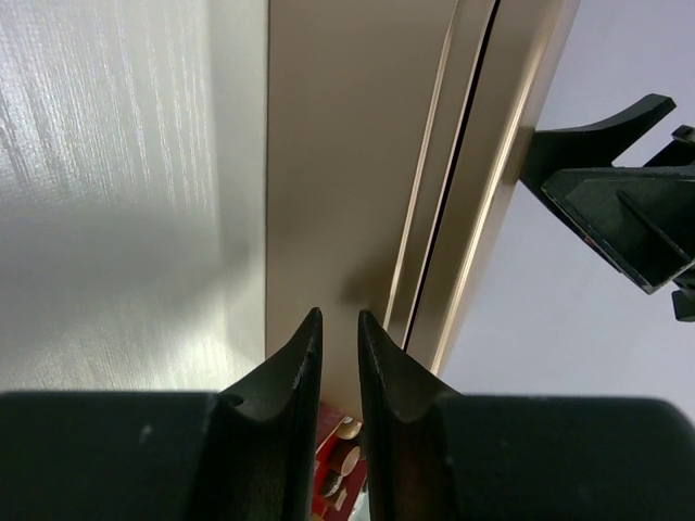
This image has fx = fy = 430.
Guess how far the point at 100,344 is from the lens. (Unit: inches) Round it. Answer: 4 inches
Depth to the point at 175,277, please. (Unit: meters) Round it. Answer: 0.13 meters
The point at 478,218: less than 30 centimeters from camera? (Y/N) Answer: Y
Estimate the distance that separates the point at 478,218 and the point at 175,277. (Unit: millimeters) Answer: 90 millimeters
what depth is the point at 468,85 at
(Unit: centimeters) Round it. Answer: 10 centimeters
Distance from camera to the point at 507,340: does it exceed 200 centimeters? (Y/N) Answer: N
